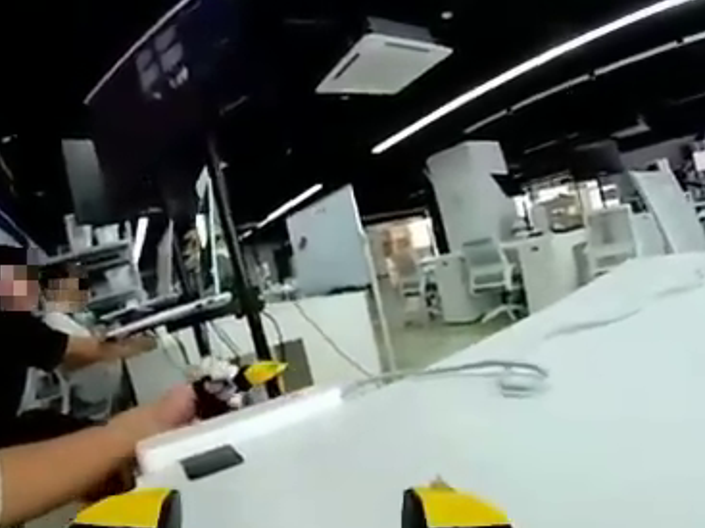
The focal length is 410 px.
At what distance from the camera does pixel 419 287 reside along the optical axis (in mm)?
5110

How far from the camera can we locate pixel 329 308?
2053 mm

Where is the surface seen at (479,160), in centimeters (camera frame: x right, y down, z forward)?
(196.1, -160.2, 586.3)

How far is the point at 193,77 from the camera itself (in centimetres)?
81.1

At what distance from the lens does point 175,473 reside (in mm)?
301

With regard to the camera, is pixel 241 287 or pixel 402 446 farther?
pixel 241 287

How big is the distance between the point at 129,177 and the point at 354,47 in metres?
2.502

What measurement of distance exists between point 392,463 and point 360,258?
220.7cm

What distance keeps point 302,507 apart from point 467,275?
14.037ft

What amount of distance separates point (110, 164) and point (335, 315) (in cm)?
135.1

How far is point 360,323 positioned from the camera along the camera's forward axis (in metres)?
2.123

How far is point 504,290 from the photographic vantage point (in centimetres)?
402.8

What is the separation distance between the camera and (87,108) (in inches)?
38.45

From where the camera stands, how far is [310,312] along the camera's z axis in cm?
203.0

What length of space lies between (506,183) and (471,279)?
4.665ft

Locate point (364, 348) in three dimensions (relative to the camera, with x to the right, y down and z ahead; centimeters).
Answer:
(6.5, 44.6, 211.8)

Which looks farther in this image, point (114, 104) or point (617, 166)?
point (617, 166)

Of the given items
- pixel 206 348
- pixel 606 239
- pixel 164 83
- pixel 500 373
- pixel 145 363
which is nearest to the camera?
pixel 500 373

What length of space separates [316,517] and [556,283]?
11.843ft

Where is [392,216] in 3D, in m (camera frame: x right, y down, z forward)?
(0.579, -0.685, 5.722)

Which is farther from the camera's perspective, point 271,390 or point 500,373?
point 271,390

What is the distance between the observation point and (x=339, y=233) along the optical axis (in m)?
2.624

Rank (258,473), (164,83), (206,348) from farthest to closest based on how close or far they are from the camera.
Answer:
(206,348) > (164,83) > (258,473)
